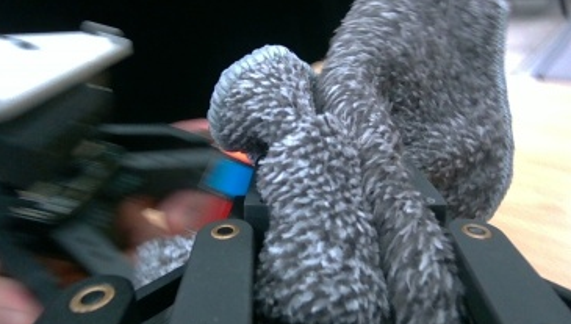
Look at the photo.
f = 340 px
Give me the range from the camera to the grey cloth near (379, 180).
Answer:
3.1 in
Could you estimate how far point (502, 244) is from the camera?
Answer:
2.7 in
Give me the depth of point (471, 13).
Answer:
4.7 in
Report the depth value at point (113, 254).
Answer:
5.4 in
Which one is more distant from the lens: point (216, 240) or point (510, 60)?
Answer:
point (510, 60)
Is point (524, 147) less than 8 in from the camera?
Answer:
no
Between point (382, 290) and the grey cloth near (379, 180), what's the distance?
Answer:
1.0 in
distance from camera to point (382, 290)?
Answer:
2.6 in
